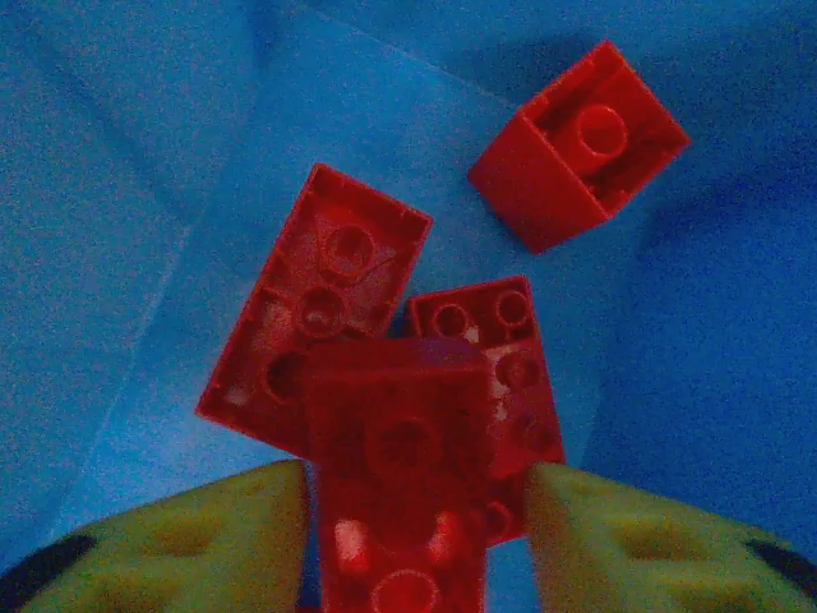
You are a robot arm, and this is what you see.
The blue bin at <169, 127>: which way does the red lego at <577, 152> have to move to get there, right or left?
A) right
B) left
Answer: B)
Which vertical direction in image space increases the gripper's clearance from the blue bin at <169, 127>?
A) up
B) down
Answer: B)
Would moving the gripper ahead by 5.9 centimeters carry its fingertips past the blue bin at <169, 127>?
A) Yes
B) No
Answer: A)
